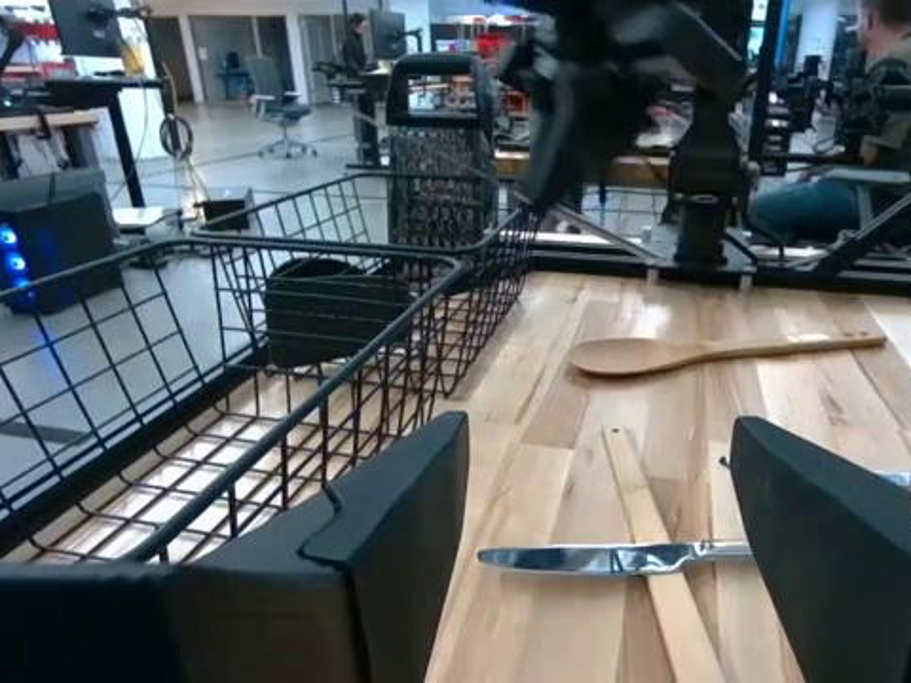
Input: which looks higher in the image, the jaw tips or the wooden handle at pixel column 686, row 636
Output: The jaw tips.
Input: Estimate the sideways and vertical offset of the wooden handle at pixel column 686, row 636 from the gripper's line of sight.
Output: Right: 50 mm, down: 158 mm.
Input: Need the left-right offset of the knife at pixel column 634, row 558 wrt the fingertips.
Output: Right: 33 mm.
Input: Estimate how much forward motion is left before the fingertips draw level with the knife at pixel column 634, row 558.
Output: About 161 mm.
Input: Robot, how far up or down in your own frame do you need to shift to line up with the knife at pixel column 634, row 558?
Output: Down: 152 mm.
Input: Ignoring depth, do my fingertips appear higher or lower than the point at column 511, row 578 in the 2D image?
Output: Higher.
